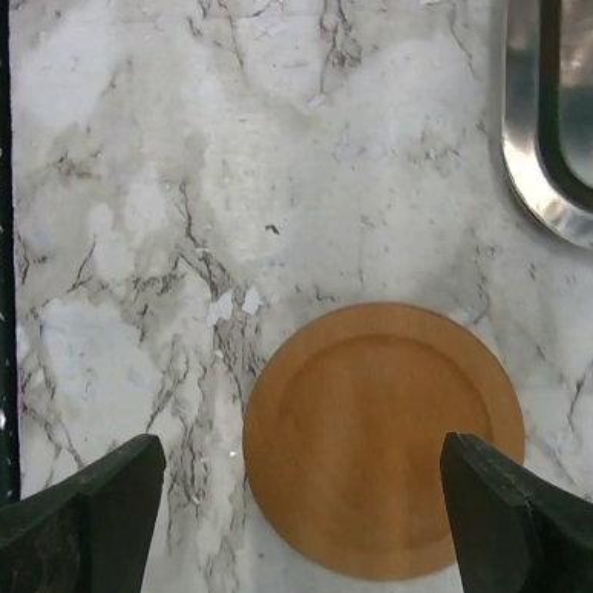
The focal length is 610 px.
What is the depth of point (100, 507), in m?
0.106
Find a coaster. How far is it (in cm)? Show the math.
Pixel: (354, 405)
Edge pixels: (300, 550), (454, 324)
Span in the image = sqrt((454 - 300)^2 + (550 - 324)^2) = 273 px
True span: about 9.0 cm
Distance = focal length * true span / span in the image = 610 * 9.0 / 273 = 20.1 cm
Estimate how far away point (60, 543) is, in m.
0.091
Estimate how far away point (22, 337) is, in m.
0.208
